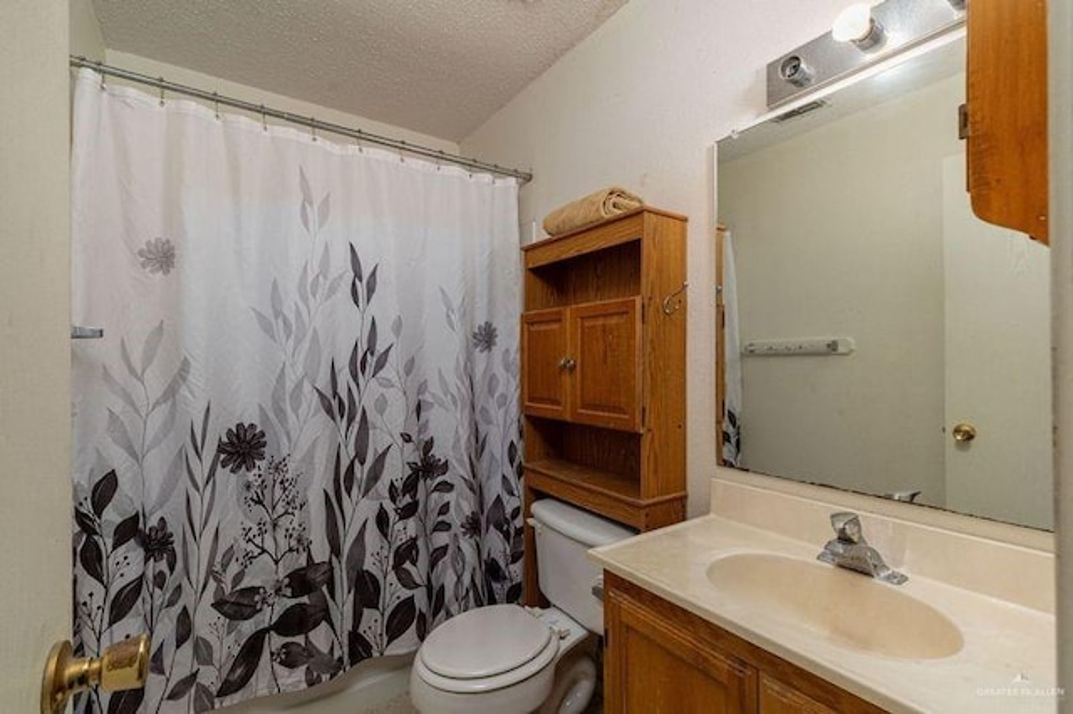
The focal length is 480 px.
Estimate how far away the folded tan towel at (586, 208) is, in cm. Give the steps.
Opposite edges: (542, 229), (639, 196)
Actual size ≈ 30.6 cm
Apparent size = √((639 - 542)² + (229 - 196)²) = 102 px
Distance from the camera = focal length · actual size / apparent size = 480 · 30.6 / 102 = 144.0 cm
